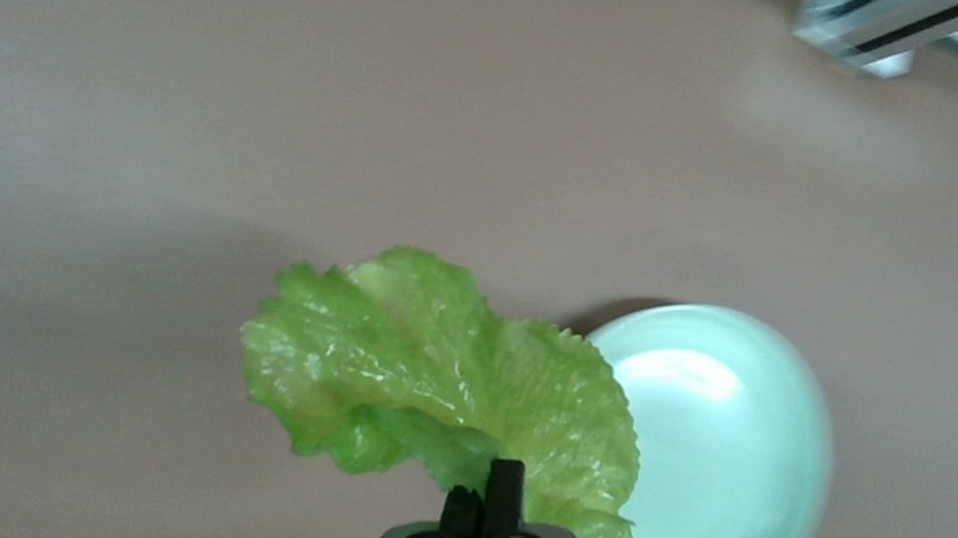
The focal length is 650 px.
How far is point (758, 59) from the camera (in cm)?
40.8
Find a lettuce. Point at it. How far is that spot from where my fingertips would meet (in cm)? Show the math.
Where the fingertips would meet: at (487, 521), depth ≈ 16.4 cm
Lettuce: at (384, 362), depth ≈ 16.3 cm
Ahead = object depth − fingertip depth = 16.3 − 16.4 = -0.1 cm
Right of the fingertips ≈ -2.6 cm
Down from the fingertips ≈ -4.1 cm
Total distance = √(ahead² + right² + down²) = √((-0.1)² + (-2.6)² + (-4.1)²) = 4.9 cm
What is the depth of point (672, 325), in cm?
37.9
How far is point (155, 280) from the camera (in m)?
0.328
